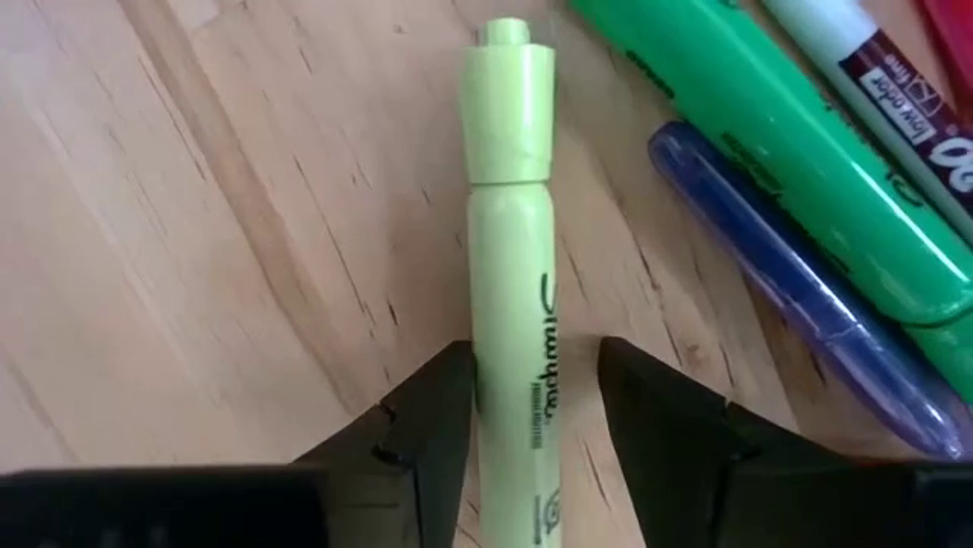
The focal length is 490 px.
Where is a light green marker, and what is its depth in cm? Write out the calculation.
Location: (508, 76)
Edges: (471, 284), (553, 283)
Span in pixels = √((553 - 471)² + (284 - 283)²) = 82 px
True span ≈ 1.4 cm
Depth = focal length × true span / span in pixels = 490 × 1.4 / 82 = 8.4 cm
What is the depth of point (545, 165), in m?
0.08
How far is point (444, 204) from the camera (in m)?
0.08
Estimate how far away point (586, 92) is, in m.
0.08
